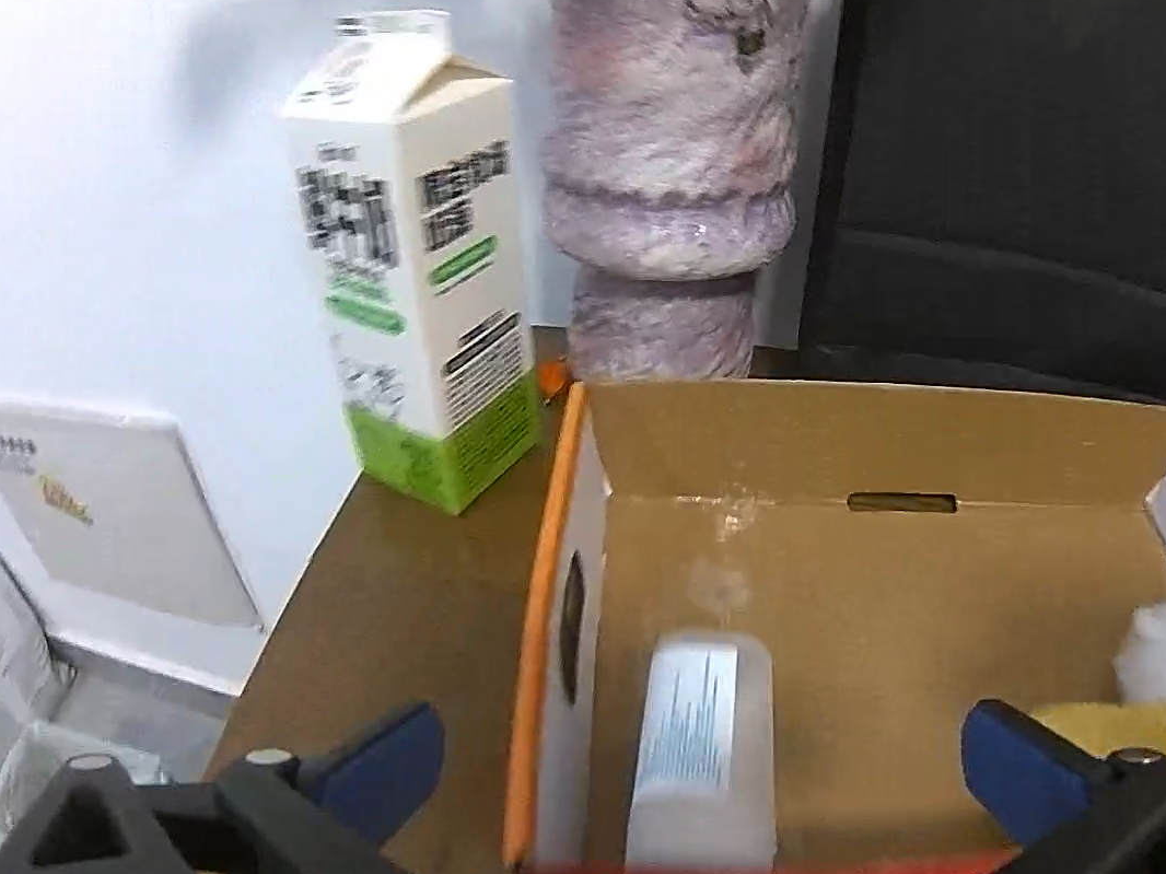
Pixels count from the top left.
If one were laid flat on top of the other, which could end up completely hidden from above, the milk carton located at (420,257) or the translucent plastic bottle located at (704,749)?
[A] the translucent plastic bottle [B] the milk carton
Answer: [A]
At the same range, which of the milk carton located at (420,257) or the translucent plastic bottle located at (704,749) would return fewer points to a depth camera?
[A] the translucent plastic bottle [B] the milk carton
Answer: [A]
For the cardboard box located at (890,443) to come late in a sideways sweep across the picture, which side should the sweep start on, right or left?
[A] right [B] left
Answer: [B]
